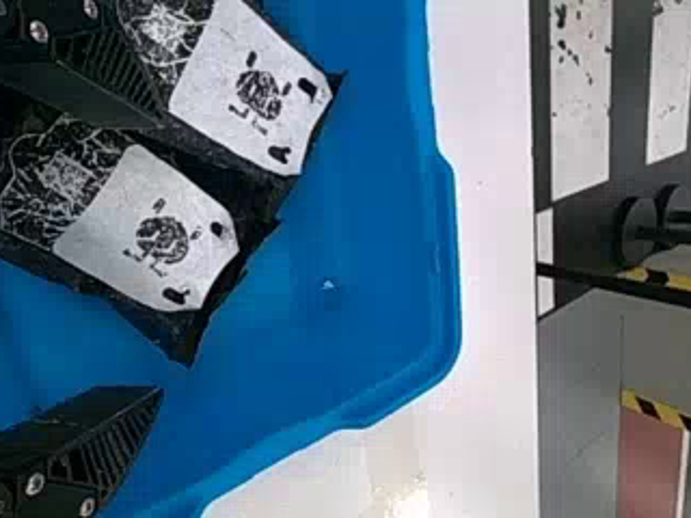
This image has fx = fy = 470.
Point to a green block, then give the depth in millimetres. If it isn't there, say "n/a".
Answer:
n/a
What's the distance between pixel column 175, row 417 and pixel column 648, row 162, in millimetres?
Answer:
About 2476 mm.
What's the distance to pixel column 132, row 156 from the camera position, in millimetres?
Answer:
About 179 mm.
Are the camera and the labelled packet at column 156, row 232 more than 80 mm apart? Yes or no? If it isn't there, say "n/a".
Answer:
Yes.
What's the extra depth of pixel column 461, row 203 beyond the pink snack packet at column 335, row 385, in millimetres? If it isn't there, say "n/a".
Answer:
n/a
